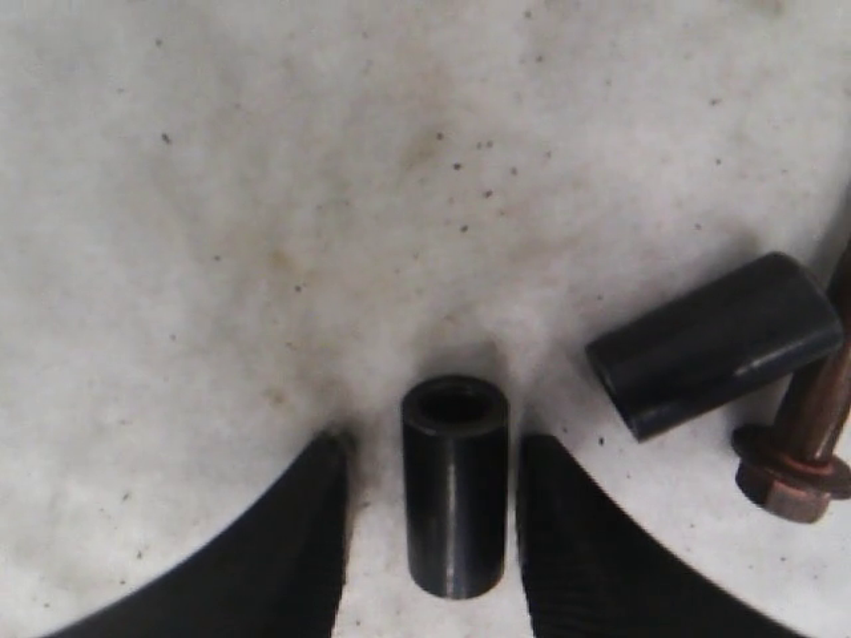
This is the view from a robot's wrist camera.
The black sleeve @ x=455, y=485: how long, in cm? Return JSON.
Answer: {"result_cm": 3.8}
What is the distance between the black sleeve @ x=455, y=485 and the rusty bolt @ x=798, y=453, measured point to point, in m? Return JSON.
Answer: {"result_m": 0.059}
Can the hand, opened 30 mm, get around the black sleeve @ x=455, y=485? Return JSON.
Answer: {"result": true}
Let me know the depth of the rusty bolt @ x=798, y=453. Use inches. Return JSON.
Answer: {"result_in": 4.4}
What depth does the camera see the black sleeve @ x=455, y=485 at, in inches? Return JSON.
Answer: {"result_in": 4.1}
